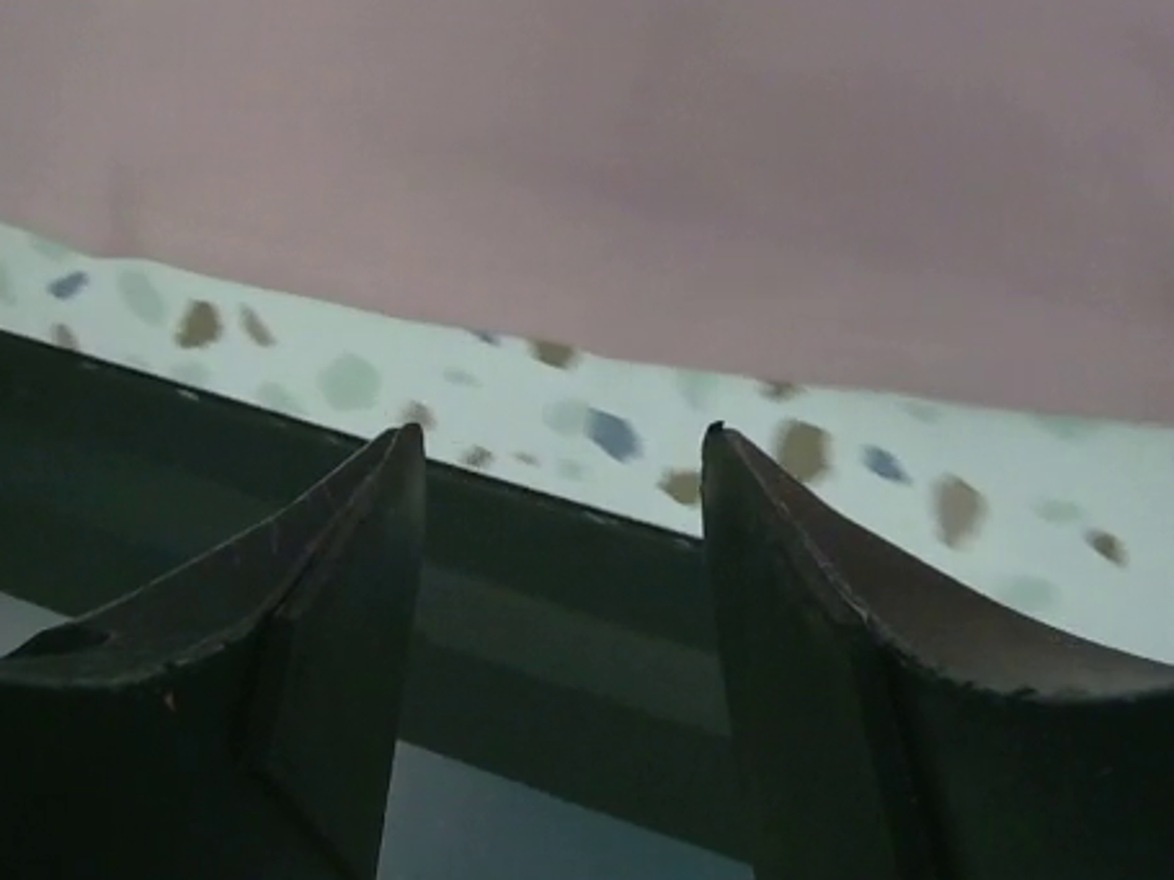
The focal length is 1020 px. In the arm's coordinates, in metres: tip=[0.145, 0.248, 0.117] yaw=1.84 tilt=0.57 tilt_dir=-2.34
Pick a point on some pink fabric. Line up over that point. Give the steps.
Pink fabric: pixel (891, 45)
Going straight down, the gripper lands at: (706, 245)
Error right in the picture ≈ 0.037 m
Error up in the picture ≈ 0.048 m
Picture right, in the arm's axes = (cos(yaw), sin(yaw)) = (cos(1.84), sin(1.84)) = (-0.266, 0.964)
Picture up, in the arm's axes = (-sin(yaw), cos(yaw)) = (-0.964, -0.266)
Move = error right · picture right + error up · picture up = 0.037 · (-0.266, 0.964) + 0.048 · (-0.964, -0.266) = (-0.056, 0.023) m
New position = tip + move = (0.145, 0.248) + (-0.056, 0.023) = (0.089, 0.271) m
Distance to move = √((-0.056)² + 0.023²) = 0.061 m
Lined up before moving (within 0.02 m)? 0.061 ≥ 0.02, so no
